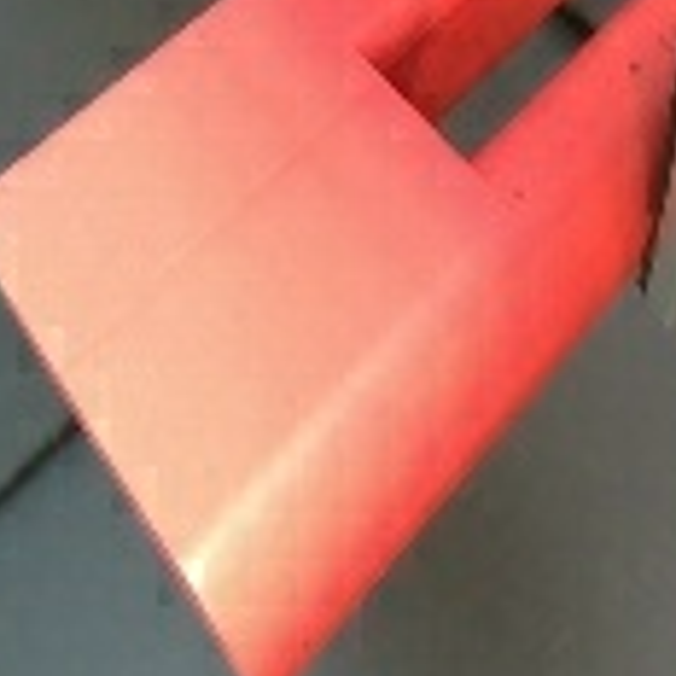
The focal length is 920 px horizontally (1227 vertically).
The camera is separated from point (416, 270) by 11.7 cm.
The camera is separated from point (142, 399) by 11.4 cm.
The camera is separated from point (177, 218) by 12.6 cm.
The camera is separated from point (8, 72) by 27.5 cm.
